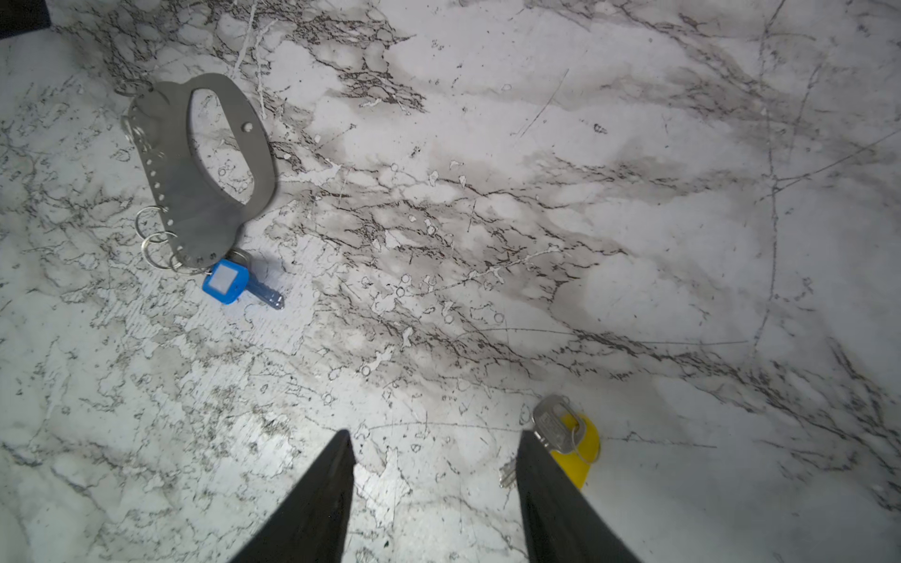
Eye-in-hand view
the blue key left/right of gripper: Left
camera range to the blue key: 183 millimeters
